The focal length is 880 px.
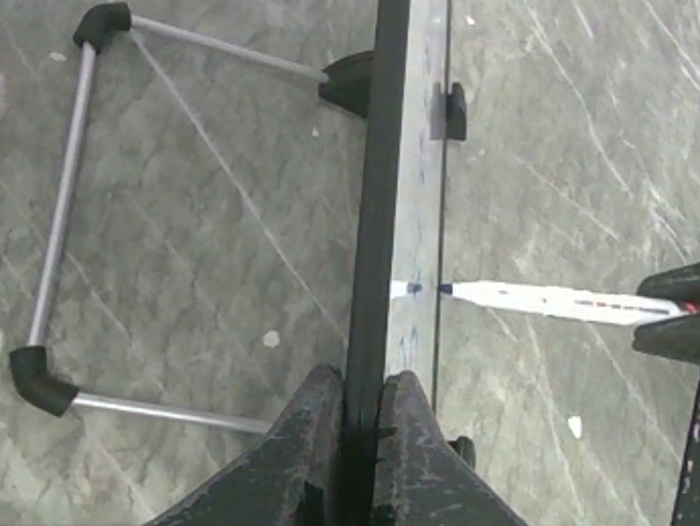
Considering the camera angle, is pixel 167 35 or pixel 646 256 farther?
pixel 646 256

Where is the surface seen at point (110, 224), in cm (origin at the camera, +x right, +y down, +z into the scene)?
(-8.5, -1.4, 31.8)

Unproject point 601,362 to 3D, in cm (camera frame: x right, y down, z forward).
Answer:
(12.6, 5.0, 43.0)

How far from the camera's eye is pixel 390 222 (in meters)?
0.14

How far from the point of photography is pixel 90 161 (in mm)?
322

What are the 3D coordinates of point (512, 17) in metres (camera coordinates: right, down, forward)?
(0.091, -0.136, 0.484)

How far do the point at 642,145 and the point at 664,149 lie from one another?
21mm

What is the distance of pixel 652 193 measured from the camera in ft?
1.64

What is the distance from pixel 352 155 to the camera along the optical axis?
0.39 metres

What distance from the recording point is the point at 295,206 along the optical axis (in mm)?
362

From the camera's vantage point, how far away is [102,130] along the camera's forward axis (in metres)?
0.33

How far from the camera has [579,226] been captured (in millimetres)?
455

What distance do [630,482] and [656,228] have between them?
0.502 ft

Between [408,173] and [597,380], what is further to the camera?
[597,380]

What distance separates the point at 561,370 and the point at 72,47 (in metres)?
0.26

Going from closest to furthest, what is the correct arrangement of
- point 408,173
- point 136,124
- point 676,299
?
point 408,173, point 676,299, point 136,124

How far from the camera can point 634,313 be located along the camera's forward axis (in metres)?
0.27

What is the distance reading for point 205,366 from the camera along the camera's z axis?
0.32 metres

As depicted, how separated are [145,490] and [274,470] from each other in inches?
8.31

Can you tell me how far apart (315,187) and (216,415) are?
0.11 meters

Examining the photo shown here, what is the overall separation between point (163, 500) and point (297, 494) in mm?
219

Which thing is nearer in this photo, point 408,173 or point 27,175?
point 408,173

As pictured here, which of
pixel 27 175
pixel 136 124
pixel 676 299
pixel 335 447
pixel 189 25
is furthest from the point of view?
pixel 189 25
